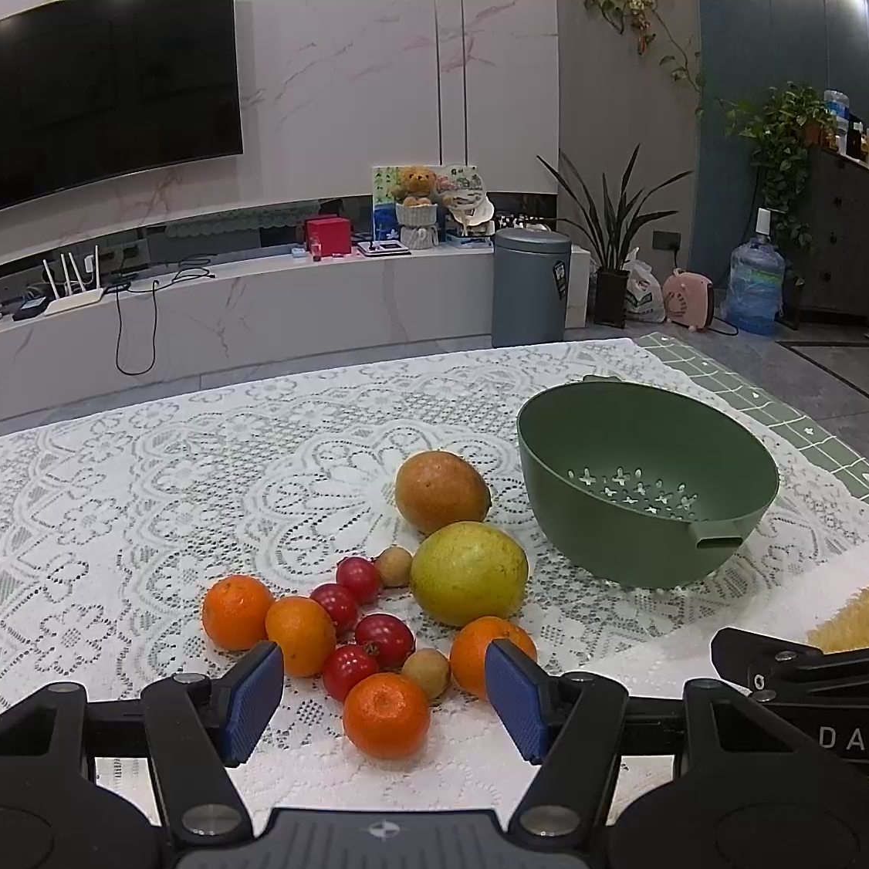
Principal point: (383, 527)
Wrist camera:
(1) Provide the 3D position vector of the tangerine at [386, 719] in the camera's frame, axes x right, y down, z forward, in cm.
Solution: 0.2, 9.7, 26.5
